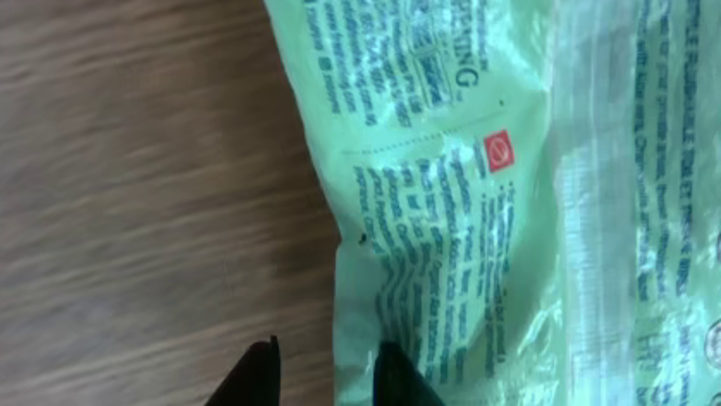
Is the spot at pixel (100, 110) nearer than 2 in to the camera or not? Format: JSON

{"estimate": false}

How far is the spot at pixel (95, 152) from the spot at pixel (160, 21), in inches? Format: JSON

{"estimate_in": 1}

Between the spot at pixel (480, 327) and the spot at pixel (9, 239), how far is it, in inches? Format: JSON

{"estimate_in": 3}

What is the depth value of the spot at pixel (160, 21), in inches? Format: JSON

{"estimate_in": 4}

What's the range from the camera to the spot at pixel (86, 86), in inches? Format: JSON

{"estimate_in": 4}

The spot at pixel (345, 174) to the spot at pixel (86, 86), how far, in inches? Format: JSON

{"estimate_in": 2}

